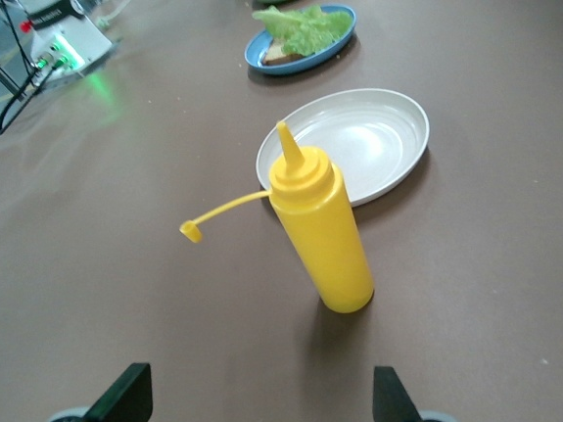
**Question:** If the off-white plate at pixel [372, 131] were pushed a little toward the left edge of the frame, would it get farther from the centre?
(A) no
(B) yes
**Answer:** (A) no

**Question:** Compared with the spot now at the image centre, does the off-white plate at pixel [372, 131] slip out of the picture later or earlier when the camera turns right?
(A) earlier
(B) later
**Answer:** (B) later

